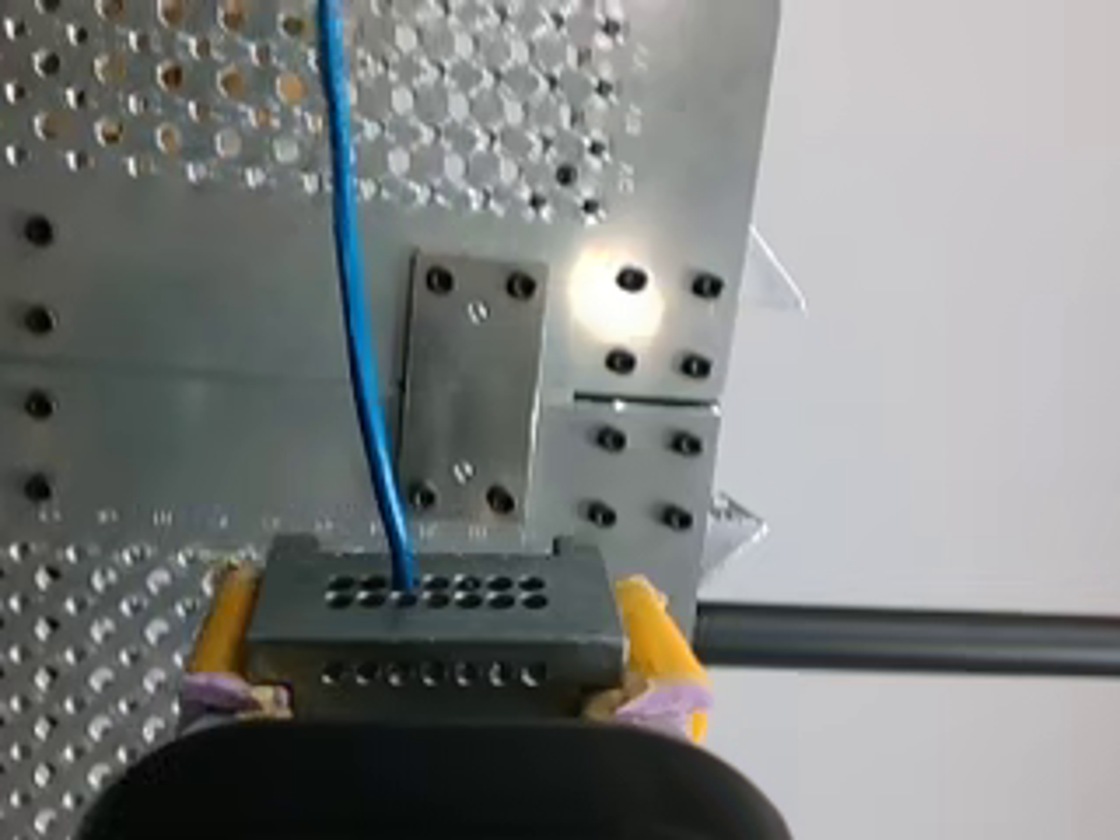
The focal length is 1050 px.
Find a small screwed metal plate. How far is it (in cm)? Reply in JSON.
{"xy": [474, 393], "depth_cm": 39.4}
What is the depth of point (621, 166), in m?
0.39
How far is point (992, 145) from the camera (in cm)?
42.0
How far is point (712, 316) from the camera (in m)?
0.40
